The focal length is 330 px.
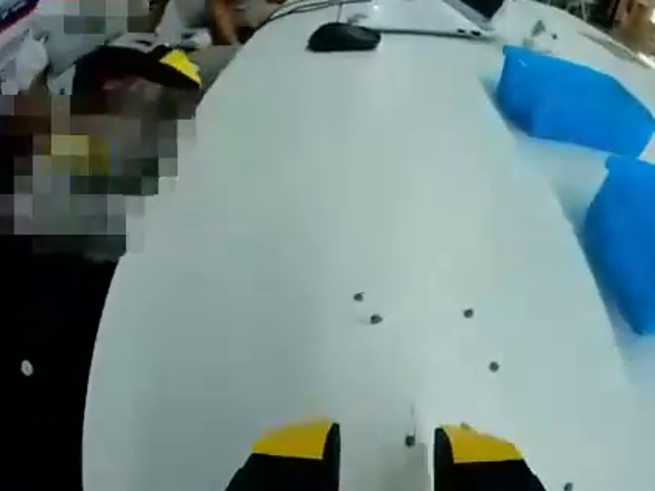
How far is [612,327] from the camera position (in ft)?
0.46

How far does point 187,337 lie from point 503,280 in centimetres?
18.2

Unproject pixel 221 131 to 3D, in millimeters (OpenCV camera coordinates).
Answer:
(-102, -107, 287)

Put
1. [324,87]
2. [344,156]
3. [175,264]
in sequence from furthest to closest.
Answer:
[324,87]
[344,156]
[175,264]

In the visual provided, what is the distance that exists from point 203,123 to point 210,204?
0.418 ft

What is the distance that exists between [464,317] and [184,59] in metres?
0.27

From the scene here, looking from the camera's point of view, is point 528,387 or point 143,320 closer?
point 528,387

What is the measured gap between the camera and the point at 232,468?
0.409ft

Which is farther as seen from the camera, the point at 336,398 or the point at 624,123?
the point at 624,123

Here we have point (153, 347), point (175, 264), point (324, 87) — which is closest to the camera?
point (153, 347)

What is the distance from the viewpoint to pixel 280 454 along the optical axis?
8.1 centimetres

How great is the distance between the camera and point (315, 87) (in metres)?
0.32

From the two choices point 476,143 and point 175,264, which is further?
point 476,143

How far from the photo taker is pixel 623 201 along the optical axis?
144 millimetres

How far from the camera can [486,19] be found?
399 millimetres

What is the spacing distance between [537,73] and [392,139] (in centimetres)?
21.6

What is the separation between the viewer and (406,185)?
8.63 inches

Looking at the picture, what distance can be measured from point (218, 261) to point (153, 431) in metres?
0.11

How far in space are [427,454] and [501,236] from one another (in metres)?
0.14

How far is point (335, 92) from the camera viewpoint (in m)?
0.31

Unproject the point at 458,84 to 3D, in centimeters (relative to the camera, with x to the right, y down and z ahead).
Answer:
(13.6, -18.3, 31.5)

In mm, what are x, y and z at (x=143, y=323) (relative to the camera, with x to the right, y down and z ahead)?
(-114, 44, 175)

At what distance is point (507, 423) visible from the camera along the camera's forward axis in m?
0.12
